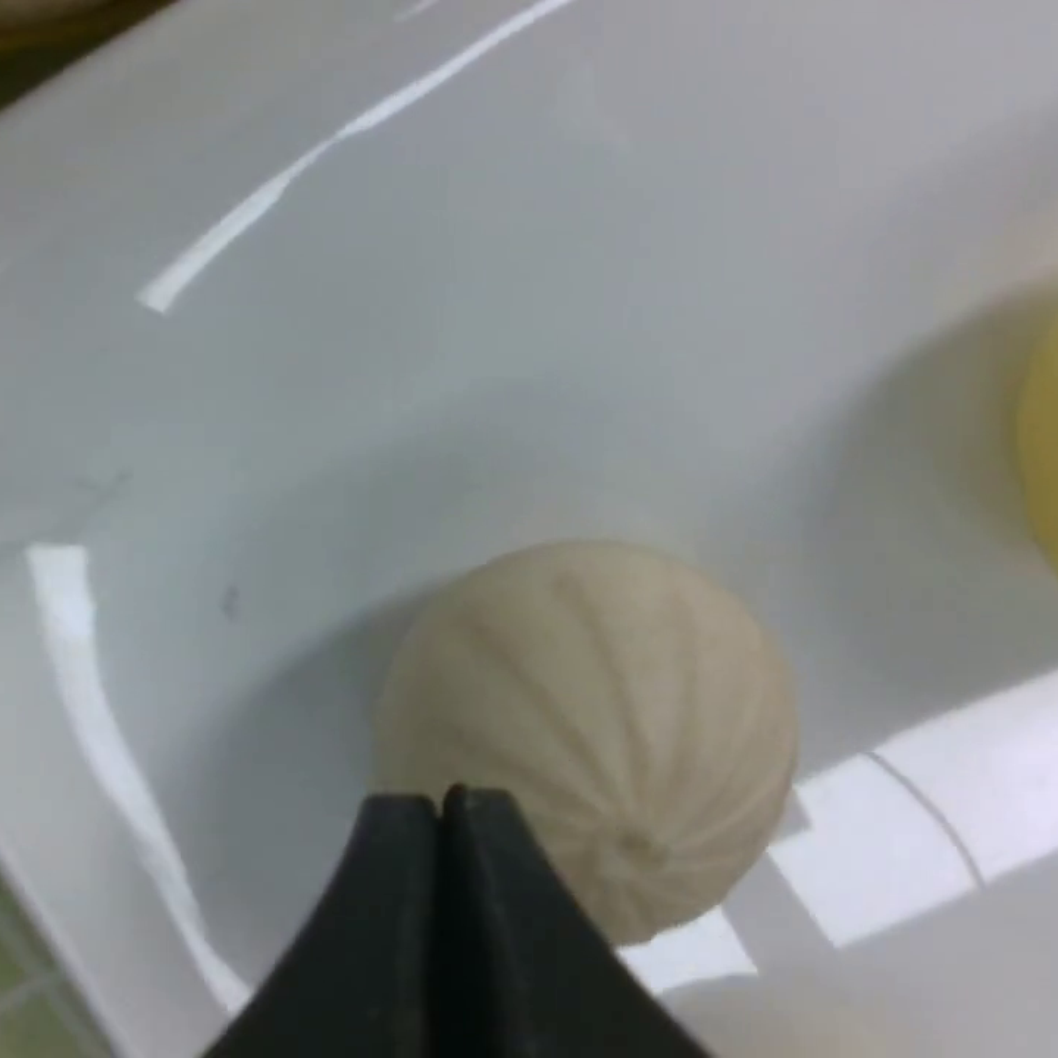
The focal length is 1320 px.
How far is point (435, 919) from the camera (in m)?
0.097
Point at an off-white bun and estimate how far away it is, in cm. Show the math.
Position in the image: (587, 692)
Edge pixels: (431, 603), (770, 836)
Span in the image = √((770 − 431)² + (836 − 603)²) = 411 px
True span ≈ 4.9 cm
Depth = focal length × true span / span in the image = 1320 × 4.9 / 411 = 15.7 cm
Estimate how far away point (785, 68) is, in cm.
16.7
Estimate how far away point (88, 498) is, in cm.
17.0
